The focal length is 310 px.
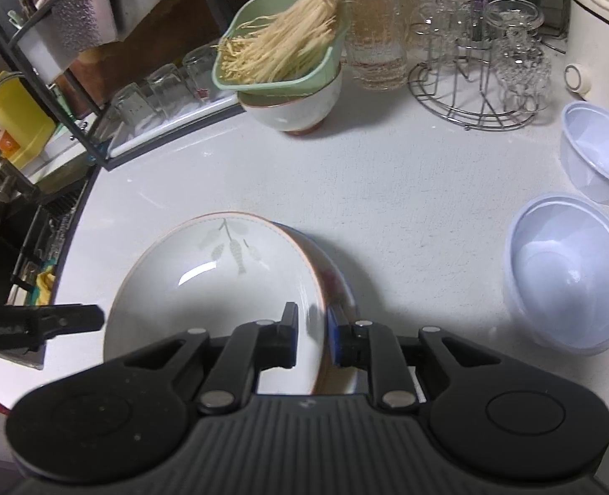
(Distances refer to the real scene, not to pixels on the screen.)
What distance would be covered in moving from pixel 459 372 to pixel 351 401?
27 mm

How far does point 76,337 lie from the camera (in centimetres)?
28.2

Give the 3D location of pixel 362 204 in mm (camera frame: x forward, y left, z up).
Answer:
(267, -50, 37)

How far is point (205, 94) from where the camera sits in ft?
1.34

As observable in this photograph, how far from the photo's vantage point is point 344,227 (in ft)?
0.85

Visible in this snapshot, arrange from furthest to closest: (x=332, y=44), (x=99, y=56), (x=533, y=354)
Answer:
1. (x=99, y=56)
2. (x=332, y=44)
3. (x=533, y=354)

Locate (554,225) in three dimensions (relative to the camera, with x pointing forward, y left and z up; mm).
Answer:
(182, -194, 15)

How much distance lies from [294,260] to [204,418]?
0.415ft

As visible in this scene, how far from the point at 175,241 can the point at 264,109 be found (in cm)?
15.2

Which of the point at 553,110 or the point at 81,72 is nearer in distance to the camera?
the point at 553,110

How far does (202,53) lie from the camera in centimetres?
36.7

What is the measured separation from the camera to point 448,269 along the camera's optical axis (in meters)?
0.22

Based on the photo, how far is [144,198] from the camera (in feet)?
1.19

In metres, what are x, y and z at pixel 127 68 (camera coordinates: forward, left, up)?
(0.376, 0.287, 0.284)

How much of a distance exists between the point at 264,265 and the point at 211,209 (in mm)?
143

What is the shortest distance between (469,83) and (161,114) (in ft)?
1.50

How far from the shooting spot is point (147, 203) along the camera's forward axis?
356mm

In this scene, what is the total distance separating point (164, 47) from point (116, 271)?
33.1 cm

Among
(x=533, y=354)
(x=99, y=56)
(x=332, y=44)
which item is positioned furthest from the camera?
(x=99, y=56)

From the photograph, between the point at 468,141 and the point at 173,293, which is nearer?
the point at 173,293

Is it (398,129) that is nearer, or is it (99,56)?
(398,129)

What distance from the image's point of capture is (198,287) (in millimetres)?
220

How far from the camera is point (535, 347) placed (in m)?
0.17
